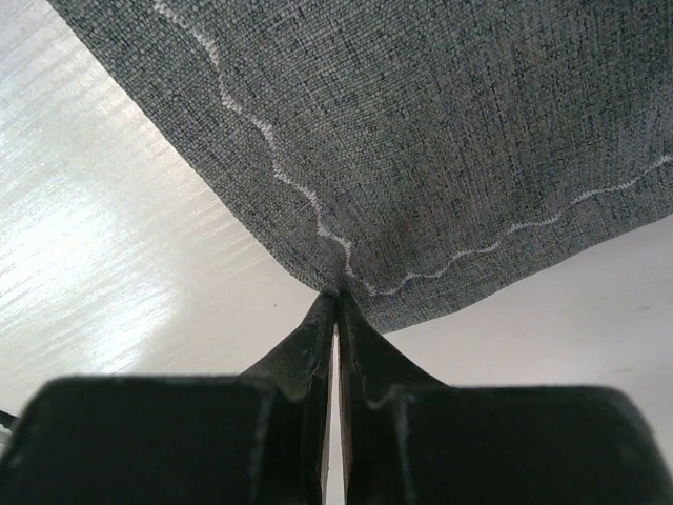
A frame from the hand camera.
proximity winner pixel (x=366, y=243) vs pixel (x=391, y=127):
pixel (x=391, y=127)
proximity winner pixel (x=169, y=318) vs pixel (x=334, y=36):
pixel (x=334, y=36)
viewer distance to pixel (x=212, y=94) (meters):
0.10
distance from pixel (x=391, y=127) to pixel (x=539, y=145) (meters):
0.04
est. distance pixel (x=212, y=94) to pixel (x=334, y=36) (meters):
0.03
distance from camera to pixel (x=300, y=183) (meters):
0.12
